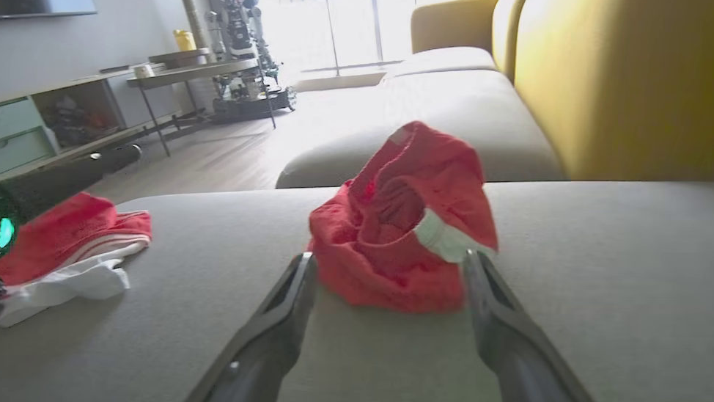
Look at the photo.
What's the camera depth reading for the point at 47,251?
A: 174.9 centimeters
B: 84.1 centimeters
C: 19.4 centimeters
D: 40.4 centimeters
D
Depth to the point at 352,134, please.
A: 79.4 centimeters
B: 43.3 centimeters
A
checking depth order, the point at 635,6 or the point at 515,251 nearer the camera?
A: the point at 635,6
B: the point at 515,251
B
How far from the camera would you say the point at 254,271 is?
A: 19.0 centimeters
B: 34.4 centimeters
B
